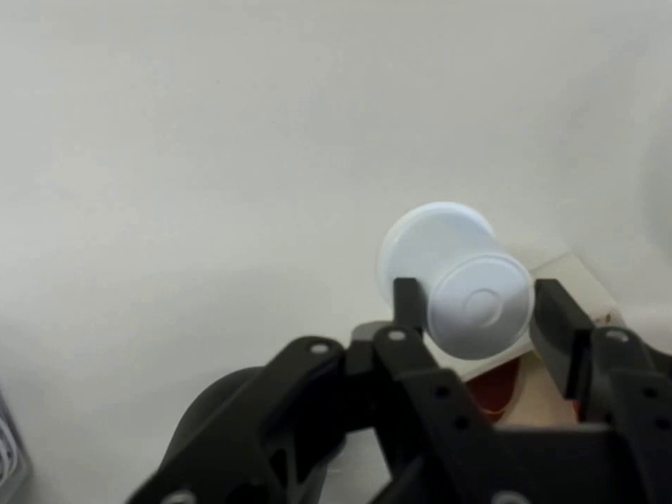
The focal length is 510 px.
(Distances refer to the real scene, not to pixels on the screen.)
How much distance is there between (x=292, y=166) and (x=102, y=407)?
8.45 inches

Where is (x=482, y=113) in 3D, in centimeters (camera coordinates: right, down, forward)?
(7.4, -6.9, 25.2)

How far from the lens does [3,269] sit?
322mm

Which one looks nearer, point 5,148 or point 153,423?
point 5,148

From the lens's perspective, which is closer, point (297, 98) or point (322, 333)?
point (297, 98)

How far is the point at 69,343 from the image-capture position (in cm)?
33.8

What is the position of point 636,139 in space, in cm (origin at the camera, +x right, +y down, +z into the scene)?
(15.2, -5.7, 24.7)

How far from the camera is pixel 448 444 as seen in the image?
0.264 feet

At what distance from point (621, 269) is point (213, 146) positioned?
233 millimetres

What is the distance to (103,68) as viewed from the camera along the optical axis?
0.878 ft

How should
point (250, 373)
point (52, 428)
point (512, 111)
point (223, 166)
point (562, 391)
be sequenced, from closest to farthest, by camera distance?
point (562, 391), point (512, 111), point (223, 166), point (250, 373), point (52, 428)

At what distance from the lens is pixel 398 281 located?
0.520 ft

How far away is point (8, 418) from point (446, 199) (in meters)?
0.329

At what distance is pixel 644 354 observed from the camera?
112mm

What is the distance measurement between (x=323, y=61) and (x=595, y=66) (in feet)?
0.430

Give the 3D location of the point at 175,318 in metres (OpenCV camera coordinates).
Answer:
(-0.097, 0.041, 0.322)

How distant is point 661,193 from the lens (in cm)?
25.7

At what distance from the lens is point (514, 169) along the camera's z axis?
26.1cm

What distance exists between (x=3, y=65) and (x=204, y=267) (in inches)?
5.52

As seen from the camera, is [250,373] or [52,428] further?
[52,428]

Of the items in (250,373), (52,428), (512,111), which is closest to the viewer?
(512,111)

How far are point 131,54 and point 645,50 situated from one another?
0.247 m

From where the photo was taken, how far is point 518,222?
272 millimetres
